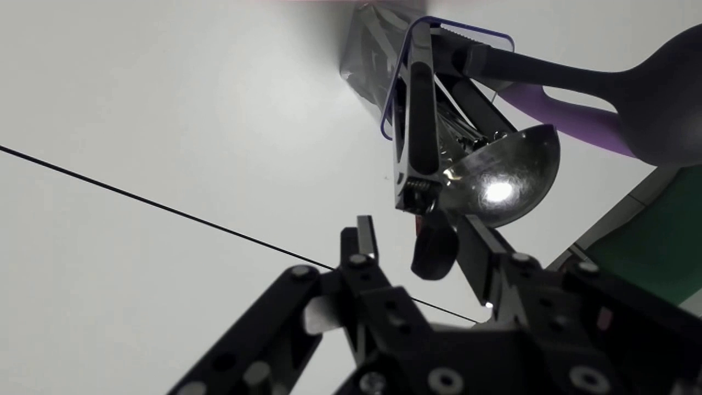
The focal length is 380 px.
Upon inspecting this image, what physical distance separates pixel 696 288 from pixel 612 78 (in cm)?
117.7

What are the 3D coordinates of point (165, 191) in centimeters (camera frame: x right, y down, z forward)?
(-23.1, -0.7, 48.4)

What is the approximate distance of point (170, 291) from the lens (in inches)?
22.75

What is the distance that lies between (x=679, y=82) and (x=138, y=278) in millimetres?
627

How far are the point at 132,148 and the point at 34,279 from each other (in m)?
0.243

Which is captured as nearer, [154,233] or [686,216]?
[154,233]

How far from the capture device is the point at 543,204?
70.0 centimetres

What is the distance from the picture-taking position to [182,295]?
58.8cm

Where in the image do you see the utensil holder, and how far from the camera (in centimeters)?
(369, 63), 40.2 centimeters

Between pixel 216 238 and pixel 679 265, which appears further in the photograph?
pixel 679 265

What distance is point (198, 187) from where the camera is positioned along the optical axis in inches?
19.44

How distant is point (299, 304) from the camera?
10.6 cm

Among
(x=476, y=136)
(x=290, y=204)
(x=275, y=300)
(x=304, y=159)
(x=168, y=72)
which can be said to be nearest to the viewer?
(x=275, y=300)

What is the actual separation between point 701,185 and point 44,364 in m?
1.648

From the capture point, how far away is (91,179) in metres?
0.450

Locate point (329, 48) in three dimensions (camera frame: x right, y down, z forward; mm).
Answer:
(-19, -175, 441)

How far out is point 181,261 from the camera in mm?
552

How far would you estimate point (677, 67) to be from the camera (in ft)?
0.752
